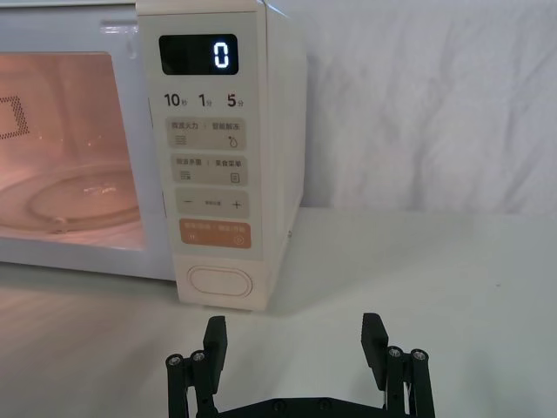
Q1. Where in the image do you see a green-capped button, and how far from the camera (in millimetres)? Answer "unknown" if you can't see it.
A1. unknown

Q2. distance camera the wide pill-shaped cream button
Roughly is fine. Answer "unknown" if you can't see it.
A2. I'd estimate 294 mm.

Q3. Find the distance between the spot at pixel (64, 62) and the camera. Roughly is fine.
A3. Its depth is about 531 mm.

